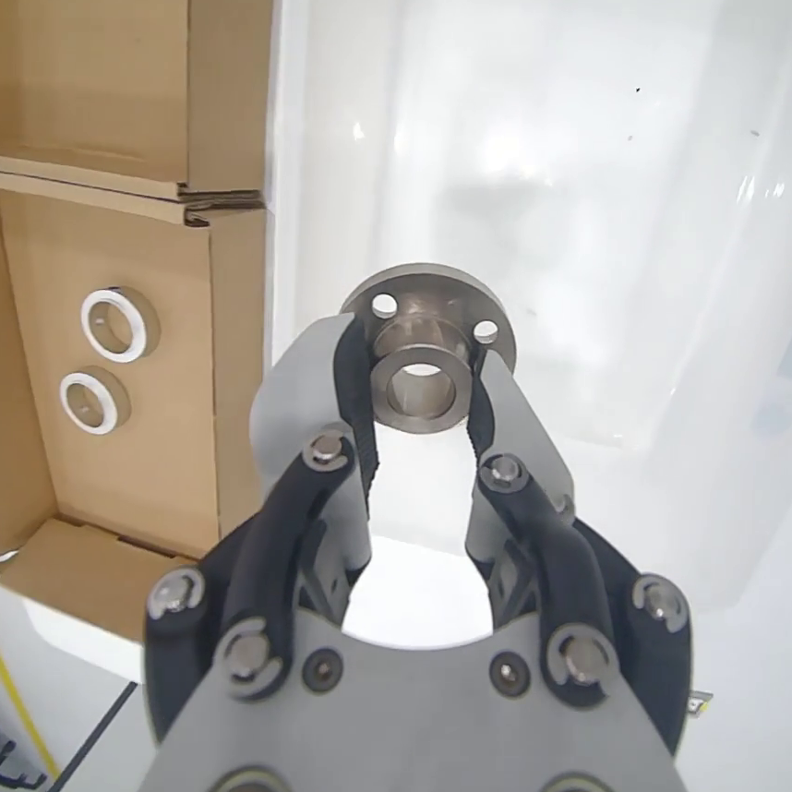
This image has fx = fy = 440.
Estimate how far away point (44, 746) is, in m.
2.36
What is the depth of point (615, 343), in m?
0.24
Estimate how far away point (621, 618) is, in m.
0.07
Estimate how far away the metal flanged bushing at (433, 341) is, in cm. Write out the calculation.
Real size ≈ 4.8 cm
Opposite edges: (409, 265), (458, 421)
Size in the image = √((458 − 409)² + (421 − 265)²) = 164 px
Distance from the camera = focal length × real size ÷ size in the image = 440 × 4.8 ÷ 164 = 12.9 cm
